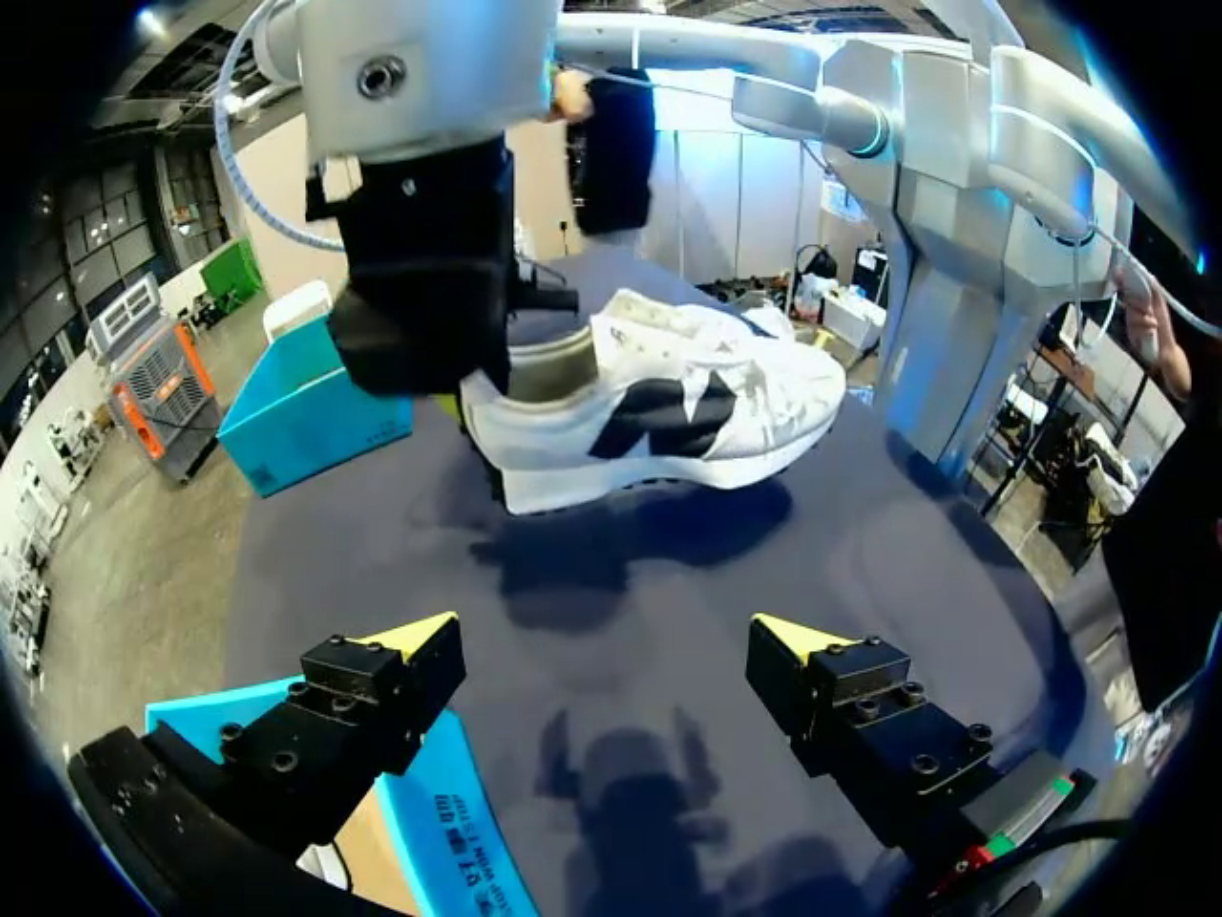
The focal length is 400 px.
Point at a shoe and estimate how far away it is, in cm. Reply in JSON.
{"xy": [673, 392], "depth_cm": 24.1}
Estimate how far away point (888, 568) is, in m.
0.341
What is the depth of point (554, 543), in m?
0.406
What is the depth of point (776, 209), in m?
2.274
